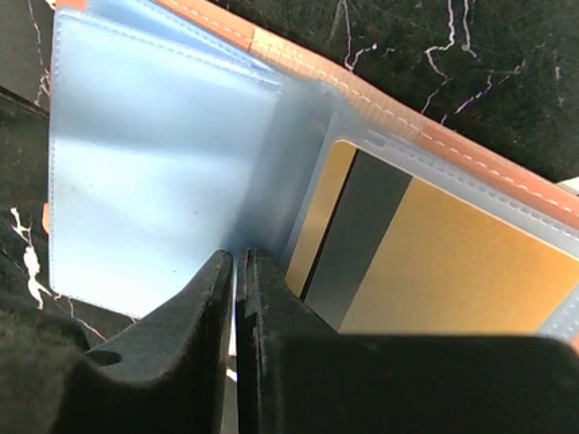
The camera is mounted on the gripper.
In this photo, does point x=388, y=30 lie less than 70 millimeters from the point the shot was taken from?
No
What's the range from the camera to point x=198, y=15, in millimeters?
123 millimeters
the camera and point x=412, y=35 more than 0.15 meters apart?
No
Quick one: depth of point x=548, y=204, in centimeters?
10.9 centimeters
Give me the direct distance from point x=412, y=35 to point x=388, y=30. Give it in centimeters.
0.5 centimeters
